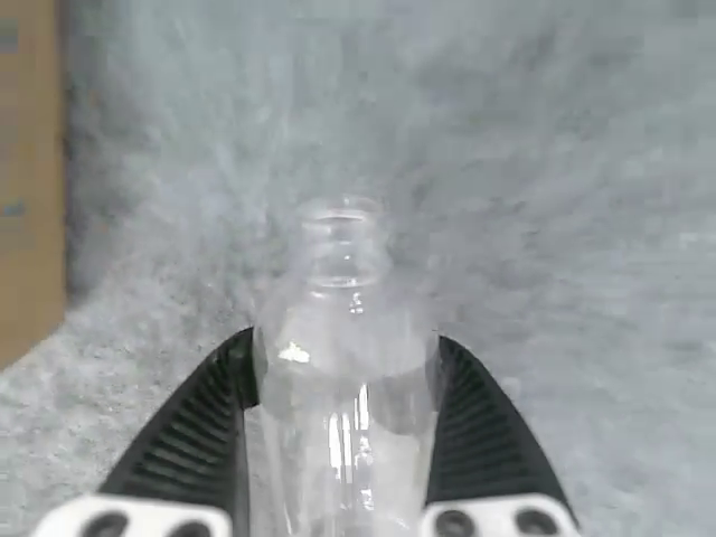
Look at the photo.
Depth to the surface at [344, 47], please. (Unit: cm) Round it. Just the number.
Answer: 17
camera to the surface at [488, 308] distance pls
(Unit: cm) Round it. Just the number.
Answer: 19
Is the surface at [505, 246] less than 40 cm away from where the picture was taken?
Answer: yes
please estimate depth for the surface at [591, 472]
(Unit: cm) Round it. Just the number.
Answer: 21
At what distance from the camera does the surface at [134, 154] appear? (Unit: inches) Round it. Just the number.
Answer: 7
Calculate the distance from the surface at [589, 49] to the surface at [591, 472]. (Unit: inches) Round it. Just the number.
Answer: 7
